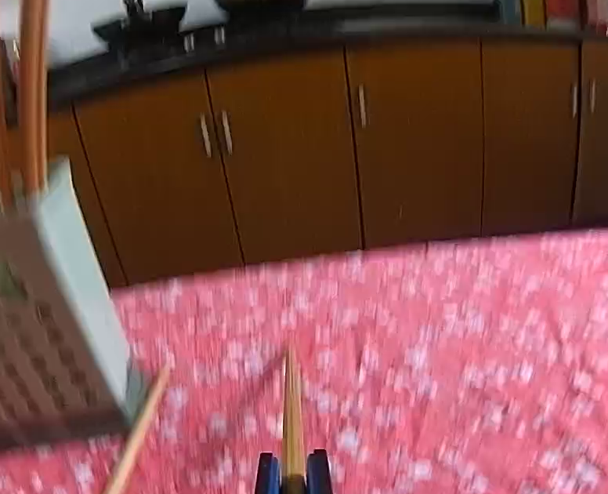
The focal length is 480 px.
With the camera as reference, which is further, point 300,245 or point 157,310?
point 300,245

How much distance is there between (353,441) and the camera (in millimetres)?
229

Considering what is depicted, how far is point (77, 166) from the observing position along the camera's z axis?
1.297 m

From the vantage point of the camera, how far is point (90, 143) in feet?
4.189

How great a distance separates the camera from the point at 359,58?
1.295 metres

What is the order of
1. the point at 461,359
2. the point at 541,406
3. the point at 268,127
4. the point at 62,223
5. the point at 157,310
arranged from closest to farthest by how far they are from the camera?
the point at 62,223 < the point at 541,406 < the point at 461,359 < the point at 157,310 < the point at 268,127

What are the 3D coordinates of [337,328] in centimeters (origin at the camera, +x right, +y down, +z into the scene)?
(2.2, 5.3, 31.7)

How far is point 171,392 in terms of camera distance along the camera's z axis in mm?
277

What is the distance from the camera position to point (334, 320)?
1.069ft

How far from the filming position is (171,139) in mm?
1315

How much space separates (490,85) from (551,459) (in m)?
1.393

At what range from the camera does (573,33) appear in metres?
1.314

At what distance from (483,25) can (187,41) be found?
0.921 metres

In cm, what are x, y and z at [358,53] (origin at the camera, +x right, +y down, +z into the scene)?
(15.2, -55.2, 129.1)

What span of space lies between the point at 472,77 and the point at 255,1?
68.7 centimetres

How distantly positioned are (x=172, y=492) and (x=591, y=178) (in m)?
1.788

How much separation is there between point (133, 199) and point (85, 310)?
122.9cm

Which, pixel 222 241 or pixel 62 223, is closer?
pixel 62 223

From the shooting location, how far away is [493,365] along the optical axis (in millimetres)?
267

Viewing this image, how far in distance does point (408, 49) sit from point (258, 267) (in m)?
0.817

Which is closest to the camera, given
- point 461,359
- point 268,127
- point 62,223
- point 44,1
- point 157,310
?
point 44,1

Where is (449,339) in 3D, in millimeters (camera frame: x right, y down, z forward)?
(93, 56, 295)

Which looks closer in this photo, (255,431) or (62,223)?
(62,223)
